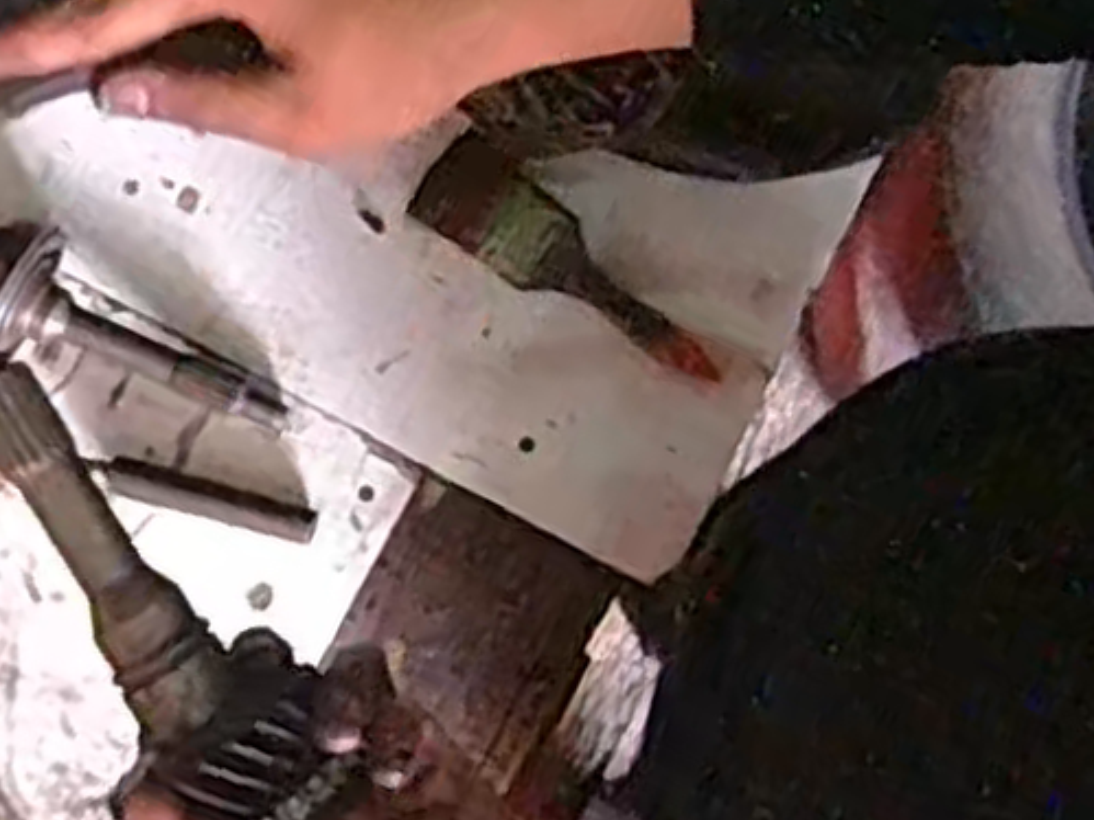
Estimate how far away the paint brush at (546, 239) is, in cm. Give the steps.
Opposite edges: (423, 175), (721, 374)
Actual size parallel to the image plane ~ 18.5 cm
Apparent size = sqrt((721 - 423)**2 + (374 - 175)**2) = 358 px
Focal length ~ 1500 px
Distance from the camera = focal length * actual size / apparent size = 1500 * 18.5 / 358 = 77.5 cm
